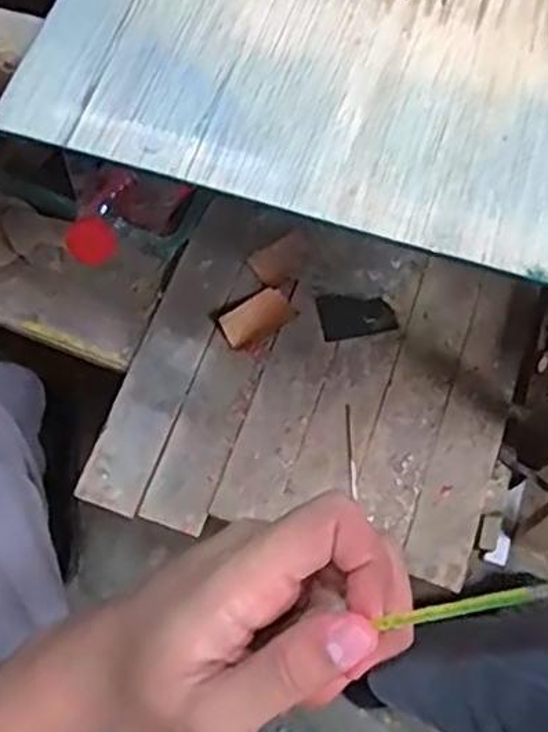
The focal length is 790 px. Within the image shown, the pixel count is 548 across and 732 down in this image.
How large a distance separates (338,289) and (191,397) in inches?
6.11

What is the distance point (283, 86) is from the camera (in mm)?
351

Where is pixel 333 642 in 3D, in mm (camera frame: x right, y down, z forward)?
(18, 85, 244)

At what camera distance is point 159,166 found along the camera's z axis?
13.28 inches

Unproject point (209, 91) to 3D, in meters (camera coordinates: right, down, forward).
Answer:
(-0.029, -0.124, 0.351)

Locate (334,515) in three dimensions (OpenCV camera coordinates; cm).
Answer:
(2.0, 4.8, 25.3)

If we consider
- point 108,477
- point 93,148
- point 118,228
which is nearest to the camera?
point 93,148

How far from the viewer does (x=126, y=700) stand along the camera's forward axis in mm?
260

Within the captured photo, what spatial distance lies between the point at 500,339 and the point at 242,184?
0.40 metres

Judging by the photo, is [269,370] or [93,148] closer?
[93,148]

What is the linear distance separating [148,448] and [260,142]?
0.35m

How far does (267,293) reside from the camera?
0.68m

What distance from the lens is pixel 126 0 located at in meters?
0.37

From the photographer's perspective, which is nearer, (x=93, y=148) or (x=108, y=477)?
(x=93, y=148)

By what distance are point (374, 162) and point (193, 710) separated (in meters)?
0.22

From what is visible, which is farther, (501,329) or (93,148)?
(501,329)

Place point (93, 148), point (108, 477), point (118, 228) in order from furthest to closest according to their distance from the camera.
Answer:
point (108, 477) → point (118, 228) → point (93, 148)

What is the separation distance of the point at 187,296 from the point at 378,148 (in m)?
0.36

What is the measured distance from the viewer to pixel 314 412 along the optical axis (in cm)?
65.0

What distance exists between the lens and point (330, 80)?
1.152 ft

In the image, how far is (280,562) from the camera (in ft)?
0.82

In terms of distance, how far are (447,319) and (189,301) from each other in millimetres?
224

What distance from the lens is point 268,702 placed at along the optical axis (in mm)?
244
